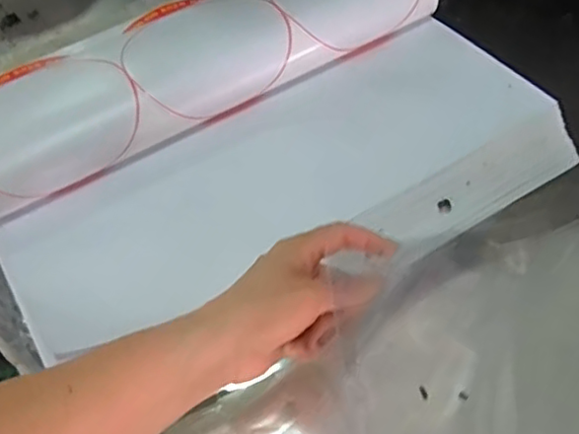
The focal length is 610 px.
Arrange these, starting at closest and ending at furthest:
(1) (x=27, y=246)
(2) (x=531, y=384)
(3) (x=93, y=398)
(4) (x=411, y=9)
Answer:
(3) (x=93, y=398) < (2) (x=531, y=384) < (1) (x=27, y=246) < (4) (x=411, y=9)

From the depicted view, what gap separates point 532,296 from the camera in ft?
1.461

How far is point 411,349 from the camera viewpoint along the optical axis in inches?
15.96

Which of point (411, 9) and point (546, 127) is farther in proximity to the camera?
point (411, 9)

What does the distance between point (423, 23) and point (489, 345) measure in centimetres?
32.1

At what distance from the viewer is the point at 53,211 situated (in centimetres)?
47.5

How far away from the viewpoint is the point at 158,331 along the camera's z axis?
1.021 ft

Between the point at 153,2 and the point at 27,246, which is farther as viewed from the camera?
the point at 153,2

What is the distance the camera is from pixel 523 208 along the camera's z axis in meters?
0.494

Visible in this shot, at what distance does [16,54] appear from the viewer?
55.5cm

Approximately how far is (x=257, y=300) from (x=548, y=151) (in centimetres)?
32.2

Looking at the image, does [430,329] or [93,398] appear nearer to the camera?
[93,398]

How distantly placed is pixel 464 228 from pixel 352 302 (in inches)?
6.95

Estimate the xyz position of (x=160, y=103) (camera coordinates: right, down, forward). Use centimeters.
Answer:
(-10.6, -9.4, 50.0)

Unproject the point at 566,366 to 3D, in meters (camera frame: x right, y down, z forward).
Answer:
(0.184, 0.100, 0.421)

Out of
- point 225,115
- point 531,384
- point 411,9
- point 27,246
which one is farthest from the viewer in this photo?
point 411,9

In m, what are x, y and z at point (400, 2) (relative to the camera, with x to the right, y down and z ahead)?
(0.102, -0.198, 0.580)

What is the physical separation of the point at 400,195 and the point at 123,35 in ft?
0.930

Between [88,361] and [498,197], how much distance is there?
0.343m

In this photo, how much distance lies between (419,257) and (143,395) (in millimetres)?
234

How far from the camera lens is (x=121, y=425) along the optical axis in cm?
30.8

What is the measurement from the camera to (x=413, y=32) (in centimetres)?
58.6

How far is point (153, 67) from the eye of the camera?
51.4 cm
